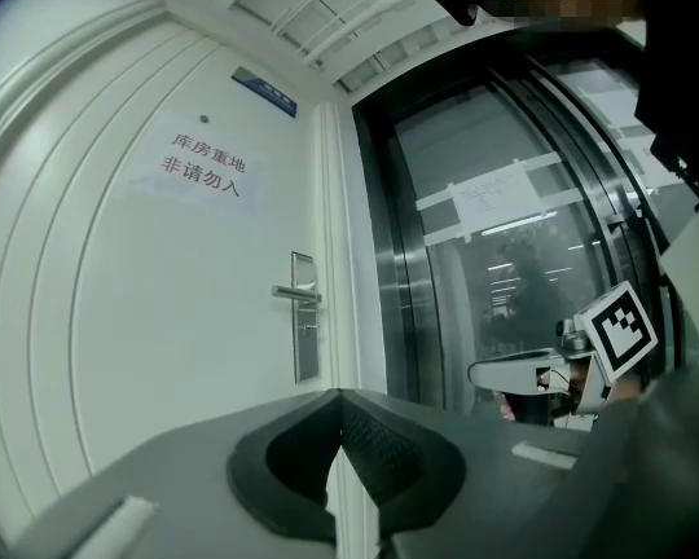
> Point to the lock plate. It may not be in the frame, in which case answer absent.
x=302, y=317
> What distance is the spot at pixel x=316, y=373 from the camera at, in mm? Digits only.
465
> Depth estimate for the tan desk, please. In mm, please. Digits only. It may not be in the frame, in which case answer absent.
absent
